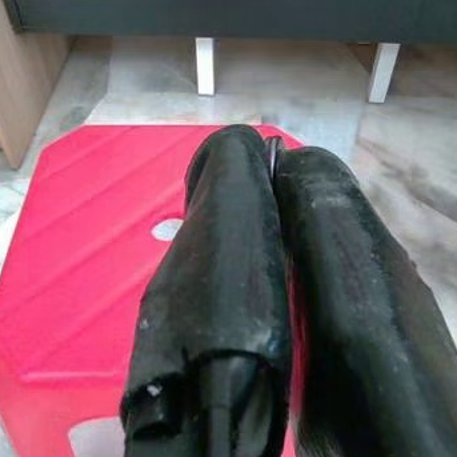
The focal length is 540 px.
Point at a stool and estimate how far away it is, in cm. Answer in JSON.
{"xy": [103, 259], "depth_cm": 41.7}
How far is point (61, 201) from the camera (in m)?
0.460
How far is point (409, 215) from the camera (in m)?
1.027
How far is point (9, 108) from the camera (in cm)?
104.2
